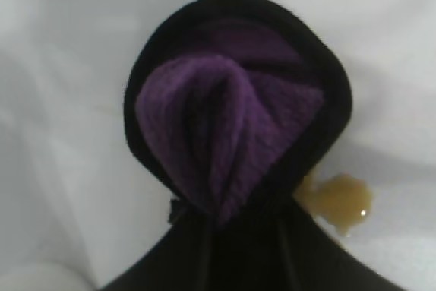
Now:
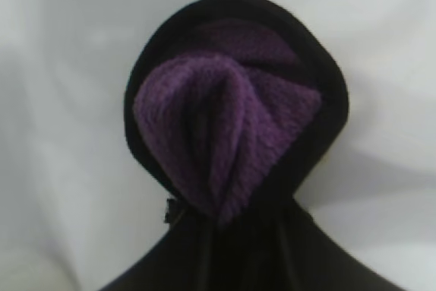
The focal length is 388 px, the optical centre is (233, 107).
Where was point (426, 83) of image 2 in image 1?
[384, 45]
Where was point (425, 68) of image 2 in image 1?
[383, 31]
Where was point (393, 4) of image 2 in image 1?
out of view
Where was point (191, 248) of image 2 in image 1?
on the gripper
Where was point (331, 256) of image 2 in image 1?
on the gripper
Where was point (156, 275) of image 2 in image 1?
on the gripper
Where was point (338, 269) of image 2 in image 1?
on the gripper
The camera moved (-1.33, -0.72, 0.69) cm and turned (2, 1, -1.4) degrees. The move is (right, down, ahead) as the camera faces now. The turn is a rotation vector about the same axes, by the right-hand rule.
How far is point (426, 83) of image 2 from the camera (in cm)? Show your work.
Same point in image 1: (384, 45)
Lens distortion: small
Corrected for the turn = (384, 45) rotated by (-2, -1, 1.4) degrees = (377, 63)
Disparity in x = 377 - 426 = -49 px
Pixels from centre = 377 - 233 = 144 px
Depth = (focal length × move right - pixels from centre × move ahead) / disparity = (388 × (-1.33) - 144 × 0.69) / (-49) = (-516.04 - 99.36) / (-49) = -615.4 / (-49) = 12.6 cm
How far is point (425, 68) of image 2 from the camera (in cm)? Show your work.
Same point in image 1: (383, 31)
Lens distortion: small
Corrected for the turn = (383, 31) rotated by (-2, -1, 1.4) degrees = (376, 49)
Disparity in x = 376 - 425 = -49 px
Pixels from centre = 376 - 233 = 143 px
Depth = (focal length × move right - pixels from centre × move ahead) / disparity = (388 × (-1.33) - 143 × 0.69) / (-49) = (-516.04 - 98.67) / (-49) = -614.71 / (-49) = 12.5 cm
